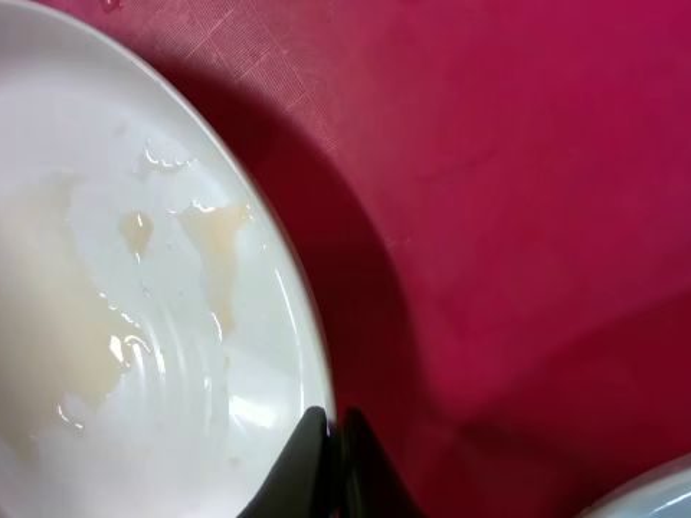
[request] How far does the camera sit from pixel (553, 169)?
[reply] 86mm
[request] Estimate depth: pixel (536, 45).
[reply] 84mm
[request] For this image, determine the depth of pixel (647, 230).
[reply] 83mm
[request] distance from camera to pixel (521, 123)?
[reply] 87mm
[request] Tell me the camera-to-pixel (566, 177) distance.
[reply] 86mm
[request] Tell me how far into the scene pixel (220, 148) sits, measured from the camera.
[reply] 102mm
